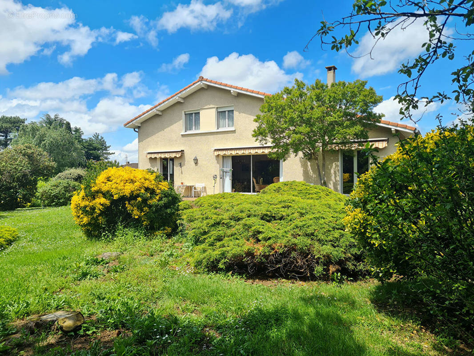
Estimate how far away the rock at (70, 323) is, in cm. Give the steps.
Edges: (59, 327), (83, 317)
Actual size ≈ 35.8 cm
Size in pixels = √((83 - 59)² + (327 - 317)²) = 26 px
Focal length ≈ 270 px
Distance from the camera = focal length × actual size / size in pixels = 270 × 35.8 / 26 = 371.8 cm
